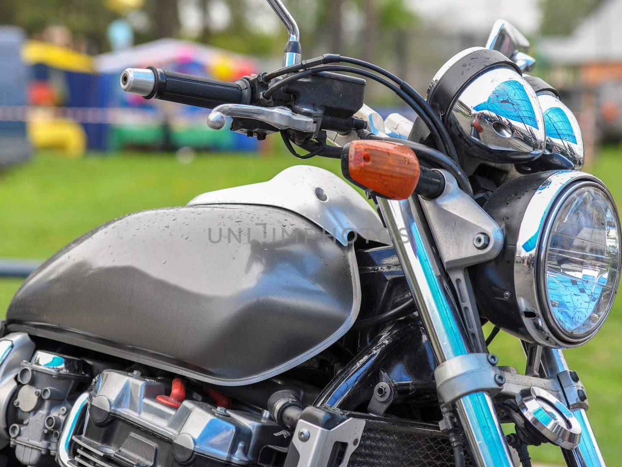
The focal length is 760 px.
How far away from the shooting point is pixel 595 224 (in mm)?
1182

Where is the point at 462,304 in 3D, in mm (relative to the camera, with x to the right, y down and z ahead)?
(239, 112, 1193)

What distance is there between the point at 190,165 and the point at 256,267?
33.4 ft

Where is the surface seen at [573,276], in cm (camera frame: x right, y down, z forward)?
(40, 7, 116)

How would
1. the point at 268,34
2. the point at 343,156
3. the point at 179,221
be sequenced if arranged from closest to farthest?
1. the point at 343,156
2. the point at 179,221
3. the point at 268,34

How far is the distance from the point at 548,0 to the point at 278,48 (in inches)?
1234

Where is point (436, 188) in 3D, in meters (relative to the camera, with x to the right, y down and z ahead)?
(0.19, -0.07, 1.17)

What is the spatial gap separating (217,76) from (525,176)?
1252 centimetres

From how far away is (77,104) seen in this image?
13.4 meters

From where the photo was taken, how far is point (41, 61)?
13370 millimetres

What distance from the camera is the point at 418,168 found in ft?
3.65

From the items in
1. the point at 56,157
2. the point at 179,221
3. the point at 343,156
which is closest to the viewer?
the point at 343,156

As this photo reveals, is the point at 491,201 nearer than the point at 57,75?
Yes

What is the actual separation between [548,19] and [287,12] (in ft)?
200

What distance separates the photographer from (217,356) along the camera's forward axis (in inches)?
50.9

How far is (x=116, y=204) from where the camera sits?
28.3ft

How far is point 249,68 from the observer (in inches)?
542

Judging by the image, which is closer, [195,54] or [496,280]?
[496,280]

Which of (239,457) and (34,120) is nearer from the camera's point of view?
(239,457)

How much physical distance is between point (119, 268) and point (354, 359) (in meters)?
0.47

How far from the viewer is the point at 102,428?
4.50 feet

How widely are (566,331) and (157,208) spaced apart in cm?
83

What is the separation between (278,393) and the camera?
133 cm
